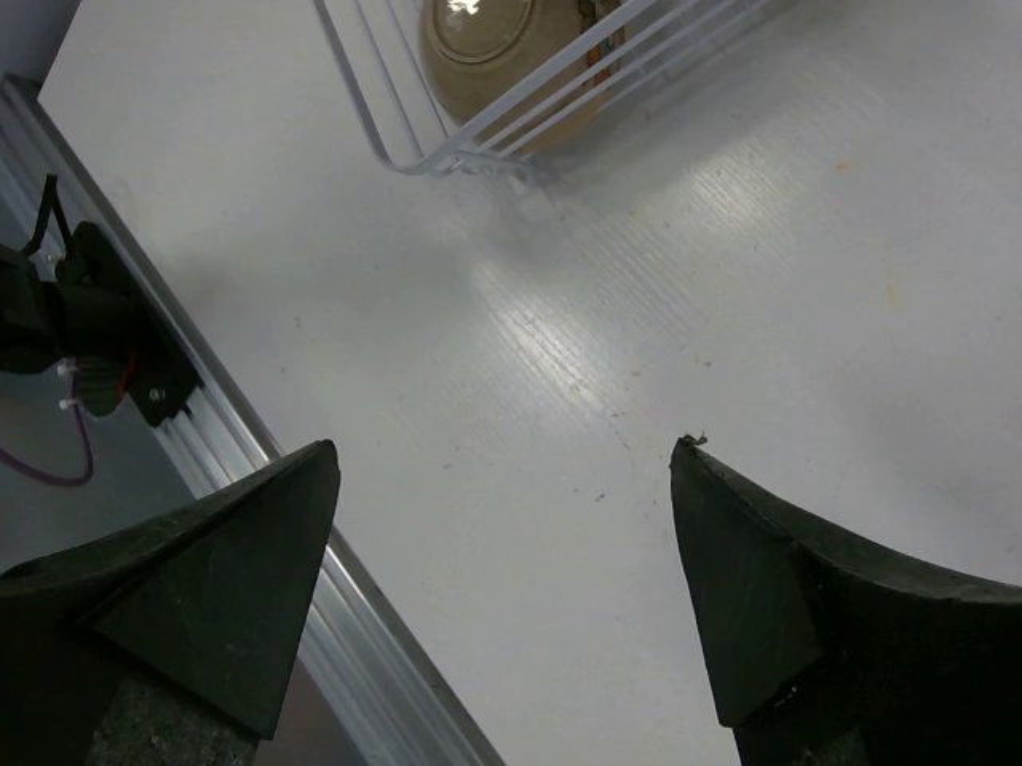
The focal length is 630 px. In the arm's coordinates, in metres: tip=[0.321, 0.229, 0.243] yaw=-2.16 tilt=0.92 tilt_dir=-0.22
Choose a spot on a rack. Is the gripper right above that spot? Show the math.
Rack: pixel (377, 27)
Where the gripper would land: (692, 398)
Gap right in the picture: about -0.215 m
Gap up in the picture: about 0.252 m
Picture right, in the arm's axes = (cos(yaw), sin(yaw)) = (cos(-2.16), sin(-2.16)) = (-0.556, -0.831)
Picture up, in the arm's axes = (-sin(yaw), cos(yaw)) = (0.831, -0.556)
Move = gap right * picture right + gap up * picture up = -0.215 * (-0.556, -0.831) + 0.252 * (0.831, -0.556) = (0.329, 0.039) m
New position = tip + move = (0.321, 0.229) + (0.329, 0.039) = (0.650, 0.268) m
Distance to move = sqrt(0.329^2 + 0.039^2) = 0.331 m
Lined up (within 0.02 m)? 0.331 >= 0.02, so no
